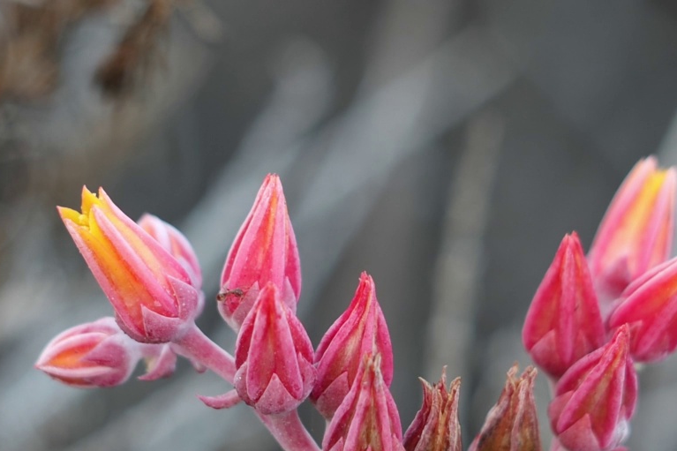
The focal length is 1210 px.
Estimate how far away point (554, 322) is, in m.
0.10
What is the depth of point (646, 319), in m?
0.10
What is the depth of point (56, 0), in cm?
14.1
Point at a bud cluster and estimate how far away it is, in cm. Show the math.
Location: (614, 311)
Opposite edges: (564, 447), (668, 169)
Size in pixels = sqrt((668 - 564)**2 + (447 - 169)**2) = 297 px
True size ~ 2.5 cm
Depth = focal length * true size / size in pixels = 1210 * 2.5 / 297 = 10.2 cm
